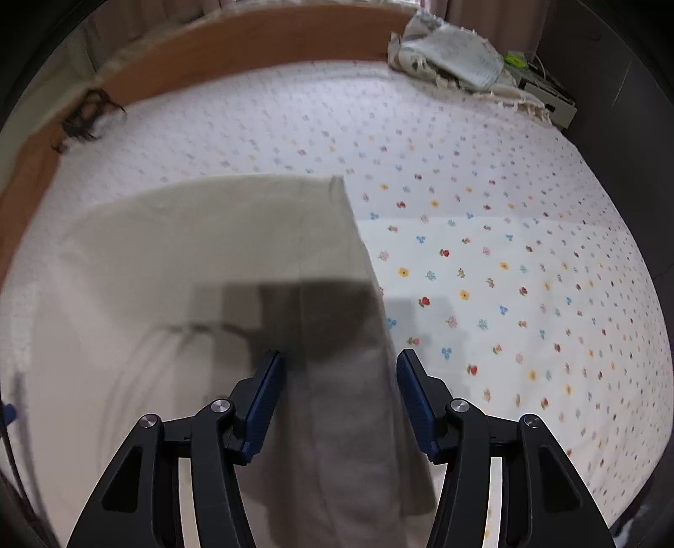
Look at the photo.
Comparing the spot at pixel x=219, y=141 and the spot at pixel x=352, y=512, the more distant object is the spot at pixel x=219, y=141.
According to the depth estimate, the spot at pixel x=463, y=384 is 14.4 centimetres from the camera.
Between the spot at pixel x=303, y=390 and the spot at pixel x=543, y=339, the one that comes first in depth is the spot at pixel x=303, y=390.
